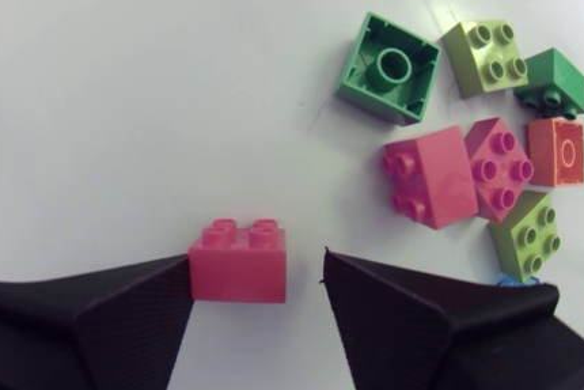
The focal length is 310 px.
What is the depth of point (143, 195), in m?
0.127
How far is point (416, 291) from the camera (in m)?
0.054
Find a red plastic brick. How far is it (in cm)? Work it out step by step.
Location: (236, 256)
Endpoints: (189, 260), (285, 260)
Apparent size = 285 - 189 = 96 px
Actual size: about 2.9 cm
Depth = focal length * actual size / apparent size = 310 * 2.9 / 96 = 9.4 cm
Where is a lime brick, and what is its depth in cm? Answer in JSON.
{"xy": [520, 261], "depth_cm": 9.7}
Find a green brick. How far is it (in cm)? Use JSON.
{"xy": [387, 78], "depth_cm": 9.6}
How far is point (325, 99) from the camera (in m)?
0.119
